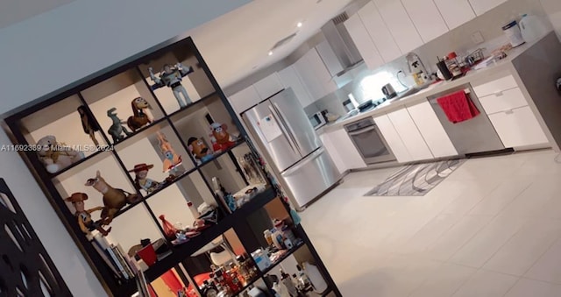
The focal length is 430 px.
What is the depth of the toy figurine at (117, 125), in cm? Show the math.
Edge pixels: (106, 111), (124, 138)
Real span ~ 20.7 cm
Apparent span = sqrt((124 - 106)**2 + (138 - 111)**2) = 32 px
Depth = focal length * real span / apparent span = 430 * 20.7 / 32 = 278.2 cm
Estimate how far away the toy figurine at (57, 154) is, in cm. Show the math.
Edge pixels: (46, 170), (82, 151)
Real span ~ 23.8 cm
Apparent span = sqrt((82 - 46)**2 + (170 - 151)**2) = 41 px
Depth = focal length * real span / apparent span = 430 * 23.8 / 41 = 249.6 cm
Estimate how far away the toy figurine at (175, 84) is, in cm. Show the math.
Edge pixels: (180, 63), (180, 108)
Real span ~ 29.9 cm
Apparent span = 108 - 63 = 45 px
Depth = focal length * real span / apparent span = 430 * 29.9 / 45 = 285.7 cm
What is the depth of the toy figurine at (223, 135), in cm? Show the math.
Edge pixels: (217, 122), (217, 151)
Real span ~ 20.1 cm
Apparent span = 151 - 122 = 29 px
Depth = focal length * real span / apparent span = 430 * 20.1 / 29 = 298.0 cm
